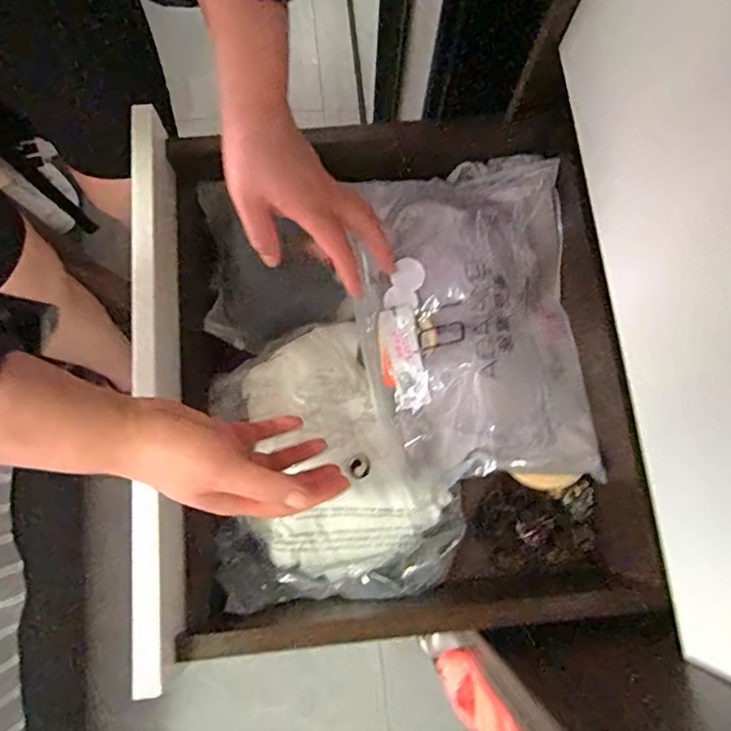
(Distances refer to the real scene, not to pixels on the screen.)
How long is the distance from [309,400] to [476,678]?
0.304 m

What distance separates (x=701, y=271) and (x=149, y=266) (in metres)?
0.403

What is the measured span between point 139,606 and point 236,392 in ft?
0.633

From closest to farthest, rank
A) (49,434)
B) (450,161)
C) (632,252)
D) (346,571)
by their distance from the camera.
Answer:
1. (49,434)
2. (632,252)
3. (346,571)
4. (450,161)

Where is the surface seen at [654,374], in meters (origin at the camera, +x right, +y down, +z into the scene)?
(0.197, 0.006, 0.369)

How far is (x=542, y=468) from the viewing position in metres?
0.519

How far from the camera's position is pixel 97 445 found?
30.0 centimetres

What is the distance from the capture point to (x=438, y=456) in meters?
0.537

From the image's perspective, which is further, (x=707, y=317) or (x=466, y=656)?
(x=466, y=656)

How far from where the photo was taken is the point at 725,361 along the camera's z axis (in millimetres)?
302

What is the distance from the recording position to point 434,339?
1.773 feet

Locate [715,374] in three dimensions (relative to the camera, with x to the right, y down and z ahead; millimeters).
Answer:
(202, 5, 312)

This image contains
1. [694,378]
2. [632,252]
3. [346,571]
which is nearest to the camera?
[694,378]

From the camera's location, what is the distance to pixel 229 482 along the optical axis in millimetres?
319

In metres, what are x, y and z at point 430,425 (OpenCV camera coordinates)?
(0.065, 0.060, 0.543)

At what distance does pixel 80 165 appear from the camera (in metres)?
0.656

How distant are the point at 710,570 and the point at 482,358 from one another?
247 millimetres

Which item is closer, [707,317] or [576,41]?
[707,317]

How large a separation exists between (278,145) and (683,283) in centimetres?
28.3

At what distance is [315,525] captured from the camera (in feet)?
1.620

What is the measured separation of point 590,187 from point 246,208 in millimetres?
271

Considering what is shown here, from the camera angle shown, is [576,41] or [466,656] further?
[466,656]

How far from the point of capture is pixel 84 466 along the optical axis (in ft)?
0.995
